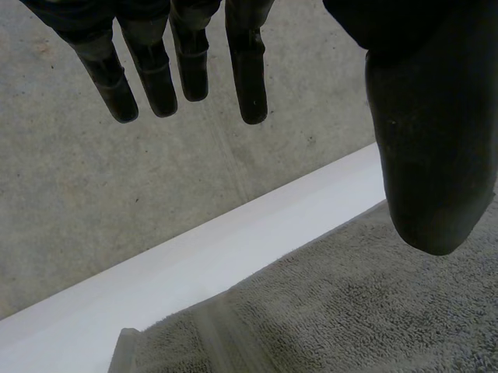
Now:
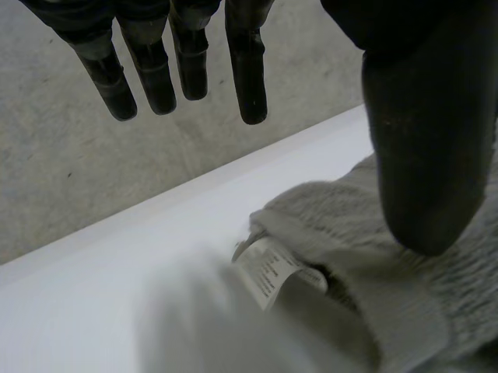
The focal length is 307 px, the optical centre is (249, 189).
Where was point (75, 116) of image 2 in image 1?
[143, 146]
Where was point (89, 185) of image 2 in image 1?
[153, 209]
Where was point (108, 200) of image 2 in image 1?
[169, 224]
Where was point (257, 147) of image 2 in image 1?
[304, 172]
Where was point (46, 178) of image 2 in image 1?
[116, 203]
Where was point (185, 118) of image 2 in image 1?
[239, 146]
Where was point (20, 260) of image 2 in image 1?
[93, 280]
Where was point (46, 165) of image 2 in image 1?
[117, 191]
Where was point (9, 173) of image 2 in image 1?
[86, 199]
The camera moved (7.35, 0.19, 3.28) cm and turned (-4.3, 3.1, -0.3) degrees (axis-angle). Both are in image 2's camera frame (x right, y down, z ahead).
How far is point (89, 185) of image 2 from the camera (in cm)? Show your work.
Match in image 1: (153, 209)
Lens distortion: small
Corrected for the turn = (153, 209) rotated by (4.3, -3.1, 0.3) degrees = (135, 186)
Disparity in x = 135 - 89 = 46 px
Pixels from centre = 135 - 249 = -114 px
Depth = (focal length * move right - pixels from centre * move ahead) / disparity = (307 * 7.35 - (-114) * 3.28) / 46 = (2256.45 - (-373.92)) / 46 = 2630.37 / 46 = 57.2 cm
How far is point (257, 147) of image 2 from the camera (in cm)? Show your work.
Match in image 1: (304, 172)
Lens distortion: small
Corrected for the turn = (304, 172) rotated by (4.3, -3.1, 0.3) degrees = (287, 149)
Disparity in x = 287 - 257 = 30 px
Pixels from centre = 287 - 249 = 38 px
Depth = (focal length * move right - pixels from centre * move ahead) / disparity = (307 * 7.35 - 38 * 3.28) / 30 = (2256.45 - 124.64) / 30 = 2131.81 / 30 = 71.1 cm
